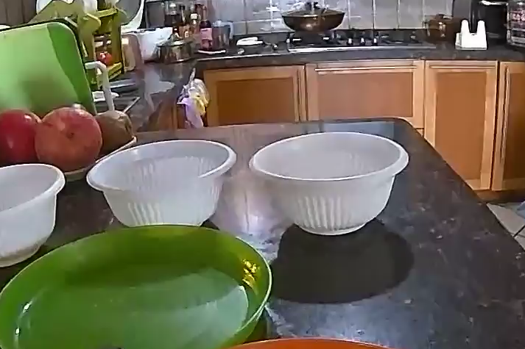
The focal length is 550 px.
* **true distance the green plate @ (x=168, y=295) to the white bowl @ (x=328, y=182):** 135mm
* **the white bowl @ (x=328, y=182) real width:** 93mm
